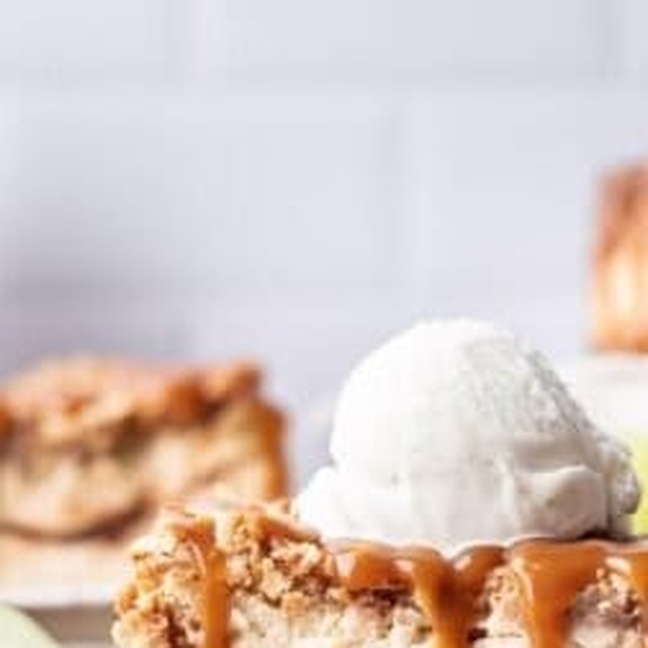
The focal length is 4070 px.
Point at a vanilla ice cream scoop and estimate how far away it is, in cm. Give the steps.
Position in the image: (466, 448)
Edge pixels: (333, 435), (631, 466)
Apparent size = √((631 − 333)² + (466 − 435)²) = 300 px
Actual size ≈ 4.8 cm
Distance = focal length × actual size ÷ apparent size = 4070 × 4.8 ÷ 300 = 65.1 cm
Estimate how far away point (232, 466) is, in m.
1.119
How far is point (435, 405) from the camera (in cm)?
65.5
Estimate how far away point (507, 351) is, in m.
0.665
